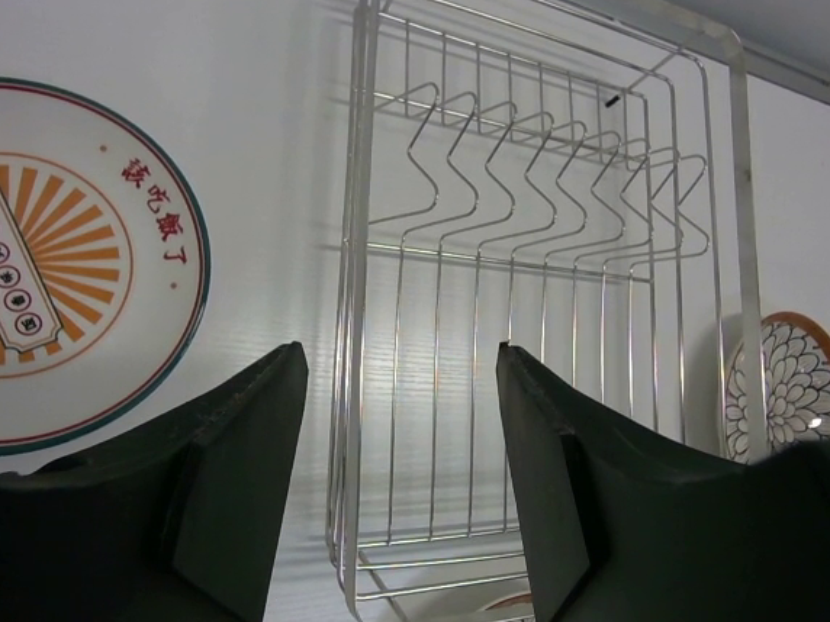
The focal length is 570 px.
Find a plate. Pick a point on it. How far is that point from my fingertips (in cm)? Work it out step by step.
Where the fingertips would meet: at (397, 357), depth ≈ 14.9 cm
Plate: at (80, 235), depth ≈ 32.4 cm
Forward = object depth − fingertip depth = 32.4 − 14.9 = 17.5 cm
Right of the fingertips ≈ -19.0 cm
Down from the fingertips ≈ -4.8 cm
Total distance = √(forward² + right² + down²) = √(17.5² + (-19.0)² + (-4.8)²) = 26.3 cm
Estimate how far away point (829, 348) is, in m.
0.580
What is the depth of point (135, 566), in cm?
6.3
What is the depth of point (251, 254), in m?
0.367
